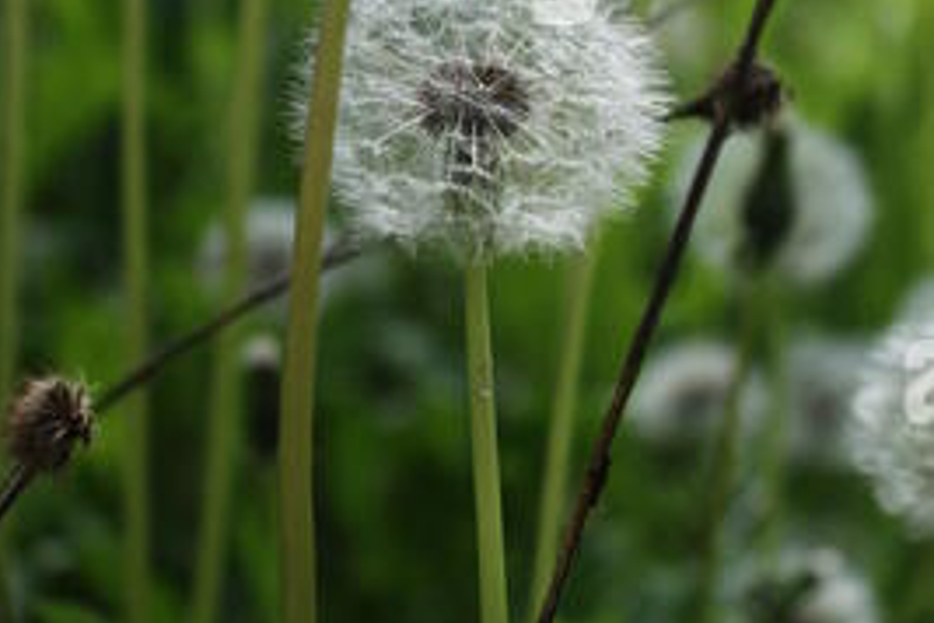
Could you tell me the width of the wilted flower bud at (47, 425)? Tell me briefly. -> 11 mm wide.
